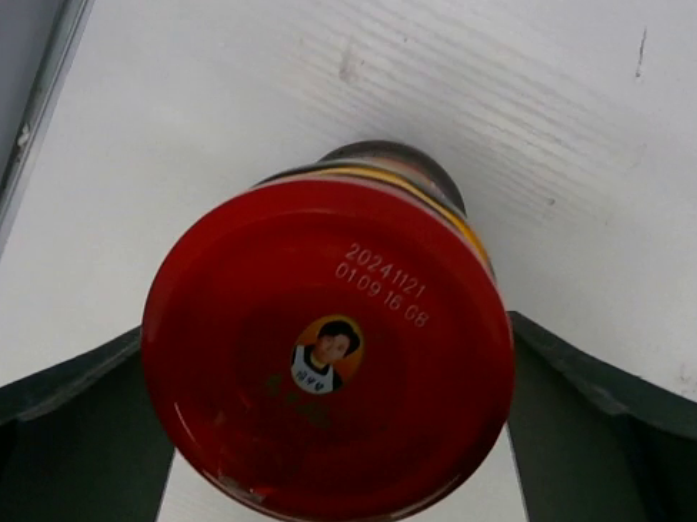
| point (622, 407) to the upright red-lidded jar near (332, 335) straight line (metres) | 0.049 |
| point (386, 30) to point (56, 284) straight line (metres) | 0.184 |
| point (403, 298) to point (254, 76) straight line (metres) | 0.159 |
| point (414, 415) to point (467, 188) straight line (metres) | 0.139 |
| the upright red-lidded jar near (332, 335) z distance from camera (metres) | 0.101 |
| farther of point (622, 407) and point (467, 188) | point (467, 188) |
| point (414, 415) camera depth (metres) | 0.104 |
